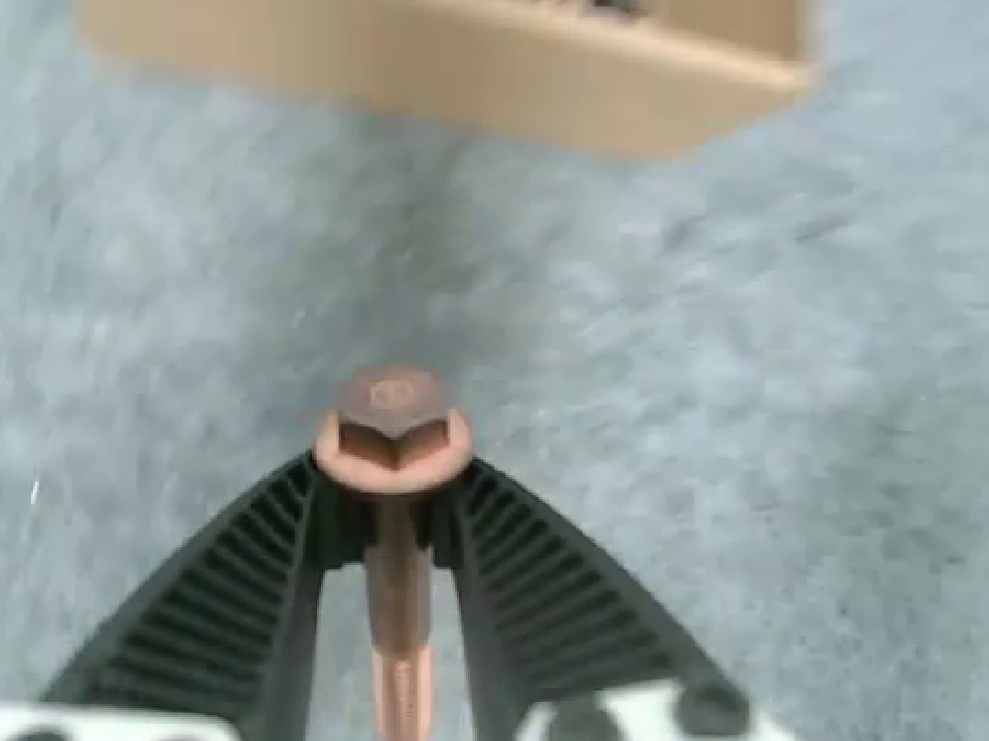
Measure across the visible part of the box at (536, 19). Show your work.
Real size ≈ 19.5 cm
Endpoints: (79, 19), (806, 19)
Size in the image = 806 − 79 = 727 px
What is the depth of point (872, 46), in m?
0.332
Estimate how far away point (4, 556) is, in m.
0.204
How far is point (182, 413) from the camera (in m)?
0.223
